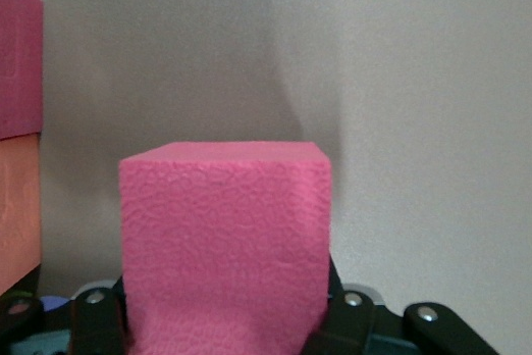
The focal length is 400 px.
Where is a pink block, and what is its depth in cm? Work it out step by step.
Location: (225, 219)
Endpoints: (123, 253), (328, 253)
Size in the image = 328 - 123 = 205 px
Physical size ≈ 5.4 cm
Depth = focal length * physical size / size in the image = 400 * 5.4 / 205 = 10.5 cm
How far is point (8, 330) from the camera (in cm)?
9.6
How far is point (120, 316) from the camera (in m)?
0.10
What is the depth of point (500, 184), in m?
0.18
